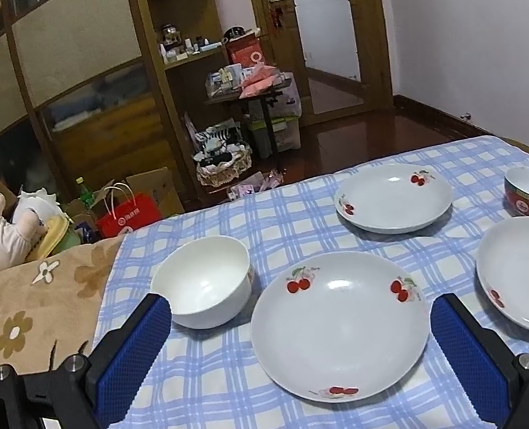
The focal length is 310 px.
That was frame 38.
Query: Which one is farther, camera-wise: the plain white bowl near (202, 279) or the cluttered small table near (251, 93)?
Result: cluttered small table
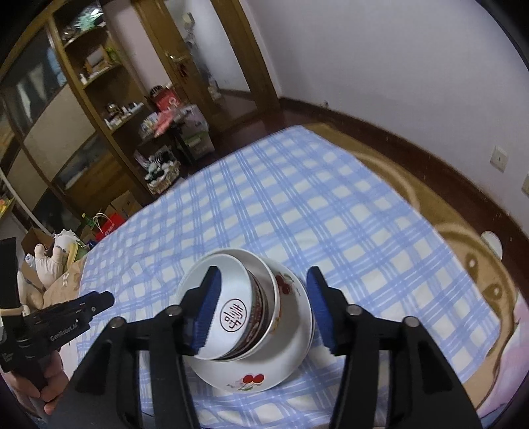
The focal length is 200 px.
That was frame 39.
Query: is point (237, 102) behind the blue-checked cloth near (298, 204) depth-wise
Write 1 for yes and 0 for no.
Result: 1
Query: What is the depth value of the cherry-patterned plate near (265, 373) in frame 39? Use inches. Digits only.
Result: 7.5
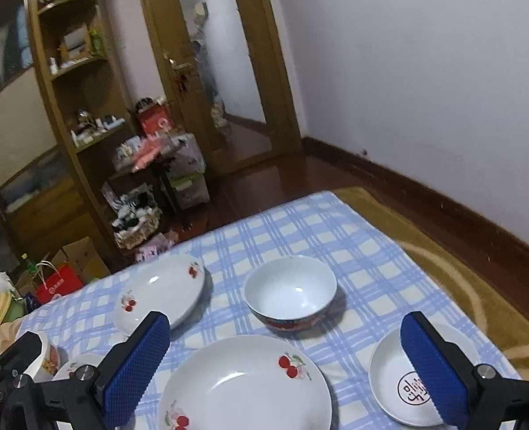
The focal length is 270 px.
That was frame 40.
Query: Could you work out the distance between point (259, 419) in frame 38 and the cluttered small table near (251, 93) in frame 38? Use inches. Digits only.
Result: 45.5
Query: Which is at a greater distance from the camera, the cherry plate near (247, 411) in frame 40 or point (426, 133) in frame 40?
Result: point (426, 133) in frame 40
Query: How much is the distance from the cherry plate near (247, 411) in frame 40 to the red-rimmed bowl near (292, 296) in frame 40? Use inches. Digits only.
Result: 6.6
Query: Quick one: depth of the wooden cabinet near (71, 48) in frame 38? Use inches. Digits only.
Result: 41.8
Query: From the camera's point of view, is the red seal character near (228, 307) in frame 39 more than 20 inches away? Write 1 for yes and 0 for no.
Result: 0
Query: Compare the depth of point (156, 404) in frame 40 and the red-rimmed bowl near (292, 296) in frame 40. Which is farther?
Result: red-rimmed bowl near (292, 296) in frame 40
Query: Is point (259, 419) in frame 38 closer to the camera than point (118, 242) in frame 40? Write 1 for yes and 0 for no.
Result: 1
